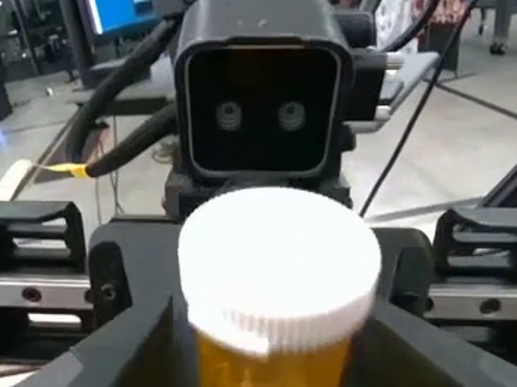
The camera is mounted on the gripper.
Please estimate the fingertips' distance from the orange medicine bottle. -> Approx. 4.9cm
